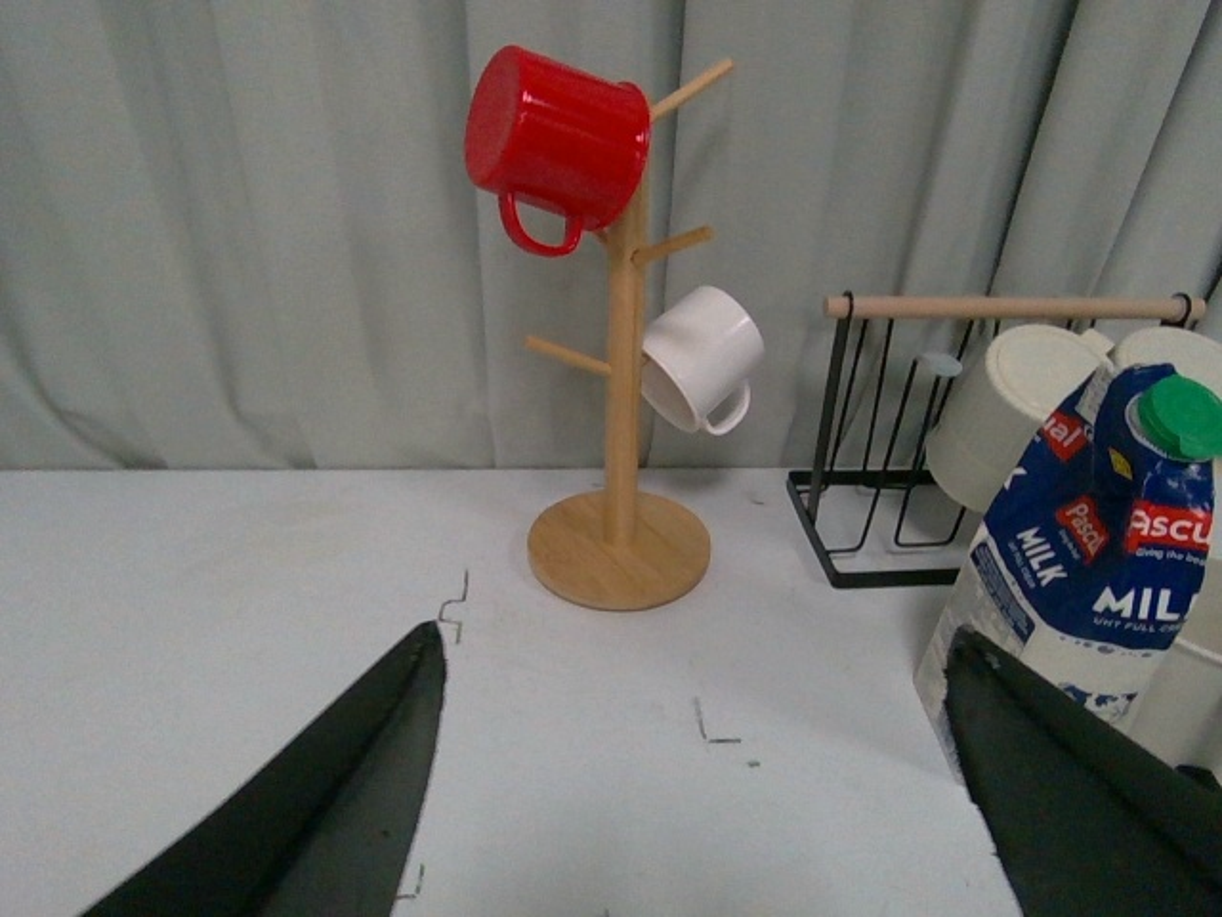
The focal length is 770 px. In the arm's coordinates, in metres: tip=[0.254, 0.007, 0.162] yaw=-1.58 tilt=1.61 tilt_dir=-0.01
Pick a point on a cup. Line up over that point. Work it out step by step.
Cup: at (558, 134)
Going straight down, the gripper lands: below the image
Gap right in the image ≈ -0.034 m
Gap up in the image ≈ 0.293 m
Image right, in the arm's axes = (cos(yaw), sin(yaw)) = (cos(-1.58), sin(-1.58)) = (-0.009, -1.000)
Image up, in the arm's axes = (-sin(yaw), cos(yaw)) = (1.000, -0.009)
Move = gap right × image right + gap up × image up = -0.034 × (-0.009, -1.000) + 0.293 × (1.000, -0.009) = (0.293, 0.031) m
Target = tip + move = (0.254, 0.007) + (0.293, 0.031) = (0.547, 0.038) m
Distance to move = √(0.293² + 0.031²) = 0.295 m
Lined up to begin with (within 0.02 m)? 0.295 ≥ 0.02, so no
